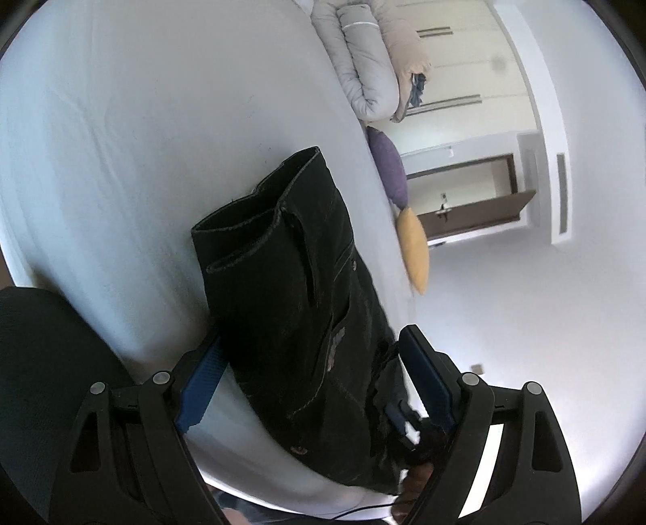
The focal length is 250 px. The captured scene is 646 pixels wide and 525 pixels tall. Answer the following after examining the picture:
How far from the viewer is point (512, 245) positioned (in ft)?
7.692

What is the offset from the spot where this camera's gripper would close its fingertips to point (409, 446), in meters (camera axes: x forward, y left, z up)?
(0.168, -0.148, -0.262)

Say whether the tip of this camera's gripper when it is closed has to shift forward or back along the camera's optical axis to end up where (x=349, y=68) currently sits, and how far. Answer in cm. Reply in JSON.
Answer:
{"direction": "forward", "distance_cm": 61.6}

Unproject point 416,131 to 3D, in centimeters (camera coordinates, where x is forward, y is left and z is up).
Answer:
(208.7, -98.6, 129.2)

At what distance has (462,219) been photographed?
8.304 ft

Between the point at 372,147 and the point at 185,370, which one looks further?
the point at 372,147

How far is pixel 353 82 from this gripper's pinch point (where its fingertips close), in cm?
97.8

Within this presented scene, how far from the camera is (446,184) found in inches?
109.26

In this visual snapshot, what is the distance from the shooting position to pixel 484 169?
8.143 feet

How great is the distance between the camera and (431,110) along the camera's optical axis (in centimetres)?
191.1

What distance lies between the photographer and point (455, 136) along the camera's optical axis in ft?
6.519

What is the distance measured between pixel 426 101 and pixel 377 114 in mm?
1648

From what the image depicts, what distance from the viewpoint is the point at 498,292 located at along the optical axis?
6.290 feet

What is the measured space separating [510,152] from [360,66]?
108.74 inches

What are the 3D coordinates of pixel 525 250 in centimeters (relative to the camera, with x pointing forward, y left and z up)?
(214.4, -241.8, 13.1)

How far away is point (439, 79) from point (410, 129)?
647mm

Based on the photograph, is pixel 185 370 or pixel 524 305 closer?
pixel 185 370

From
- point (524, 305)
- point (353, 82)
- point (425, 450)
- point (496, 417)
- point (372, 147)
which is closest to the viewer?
point (496, 417)

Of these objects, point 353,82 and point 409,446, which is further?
point 353,82

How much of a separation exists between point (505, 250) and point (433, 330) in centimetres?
148.3

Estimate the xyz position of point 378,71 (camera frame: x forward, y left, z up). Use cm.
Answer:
(72.3, -23.3, 72.8)

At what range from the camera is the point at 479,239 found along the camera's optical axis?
2.778 metres

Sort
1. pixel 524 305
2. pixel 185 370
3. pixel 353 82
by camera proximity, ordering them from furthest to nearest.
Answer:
1. pixel 524 305
2. pixel 353 82
3. pixel 185 370

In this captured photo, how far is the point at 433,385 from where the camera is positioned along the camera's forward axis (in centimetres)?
7.4

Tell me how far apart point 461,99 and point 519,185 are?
1.468 meters

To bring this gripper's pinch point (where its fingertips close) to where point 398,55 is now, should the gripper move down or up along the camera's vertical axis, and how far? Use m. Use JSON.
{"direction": "up", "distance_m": 0.835}

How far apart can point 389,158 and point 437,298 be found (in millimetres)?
1719
